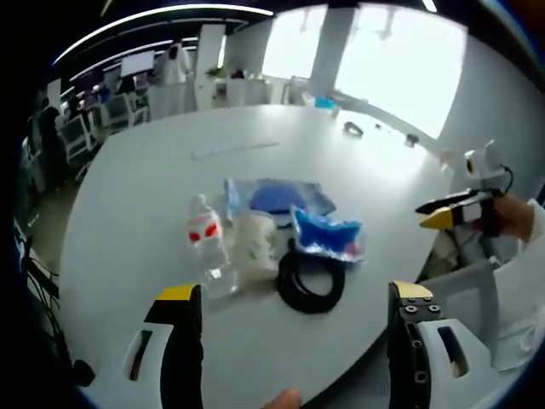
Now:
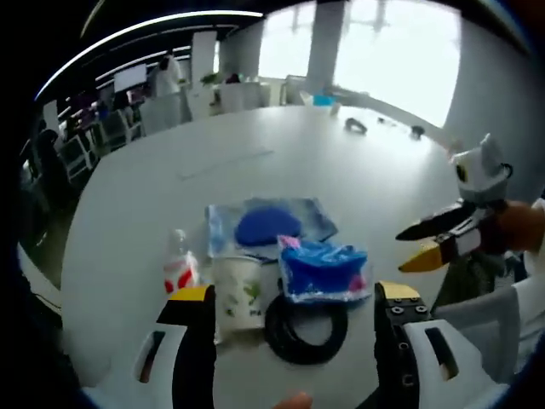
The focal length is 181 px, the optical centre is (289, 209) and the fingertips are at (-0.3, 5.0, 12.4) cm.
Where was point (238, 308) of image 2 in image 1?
[260, 252]
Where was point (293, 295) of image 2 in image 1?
[304, 247]
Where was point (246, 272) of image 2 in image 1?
[266, 223]
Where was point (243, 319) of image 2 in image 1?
[264, 262]
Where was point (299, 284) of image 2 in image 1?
[308, 240]
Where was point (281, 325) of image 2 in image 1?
[290, 276]
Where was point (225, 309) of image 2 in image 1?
[248, 253]
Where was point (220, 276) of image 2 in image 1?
[245, 224]
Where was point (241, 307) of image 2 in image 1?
[262, 251]
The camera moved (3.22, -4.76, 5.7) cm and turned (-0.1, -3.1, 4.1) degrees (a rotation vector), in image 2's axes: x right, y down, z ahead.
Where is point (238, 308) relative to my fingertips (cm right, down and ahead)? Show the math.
In image 1: (260, 252)
Lens distortion: too large to triangulate
Estimated depth ≈ 16.1 cm
Right of the camera ≈ -5.3 cm
Down from the camera ≈ 10.2 cm
From the fingertips = (right, down, depth) - fingertips = (-5.3, 10.2, 16.1) - (-0.3, 5.0, 12.4) = (-5.0, 5.2, 3.7) cm
Between the fingers? no
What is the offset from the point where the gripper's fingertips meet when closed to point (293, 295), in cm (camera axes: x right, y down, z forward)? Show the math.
In image 1: (304, 247)
Lens distortion: too large to triangulate
Estimated depth ≈ 18.9 cm
Right of the camera ≈ 0.4 cm
Down from the camera ≈ 9.7 cm
From the fingertips = (right, down, depth) - fingertips = (0.4, 9.7, 18.9) - (-0.3, 5.0, 12.4) = (0.7, 4.7, 6.5) cm
Between the fingers? no
